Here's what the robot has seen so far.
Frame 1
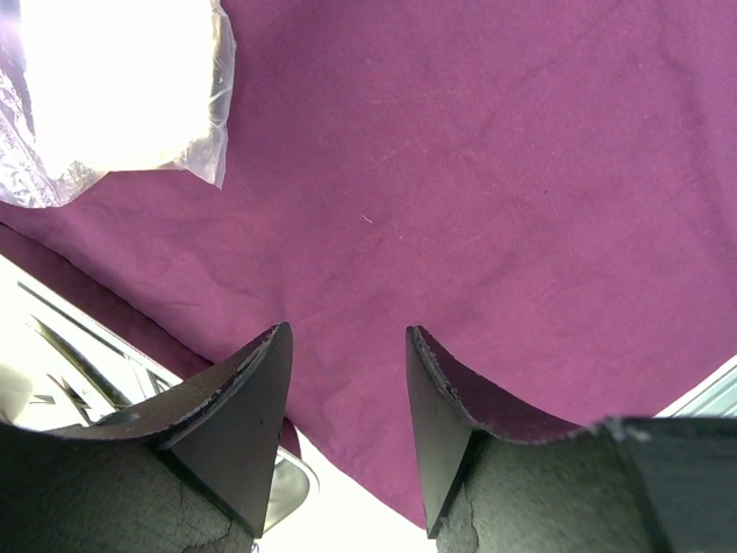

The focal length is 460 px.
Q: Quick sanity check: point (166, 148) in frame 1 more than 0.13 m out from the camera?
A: yes
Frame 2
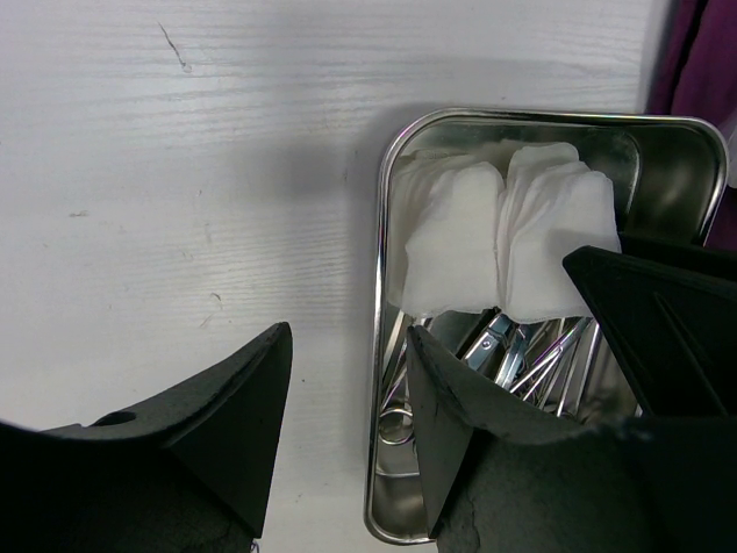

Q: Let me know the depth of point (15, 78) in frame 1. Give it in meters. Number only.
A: 0.170
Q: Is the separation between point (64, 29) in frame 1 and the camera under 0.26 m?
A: yes
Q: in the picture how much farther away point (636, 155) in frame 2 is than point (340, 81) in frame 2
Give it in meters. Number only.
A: 0.035
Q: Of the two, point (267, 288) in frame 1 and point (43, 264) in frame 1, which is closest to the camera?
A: point (43, 264) in frame 1
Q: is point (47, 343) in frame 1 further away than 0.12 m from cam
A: yes
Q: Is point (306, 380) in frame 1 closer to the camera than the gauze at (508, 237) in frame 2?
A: no
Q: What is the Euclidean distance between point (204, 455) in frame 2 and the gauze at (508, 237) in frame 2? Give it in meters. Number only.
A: 0.175
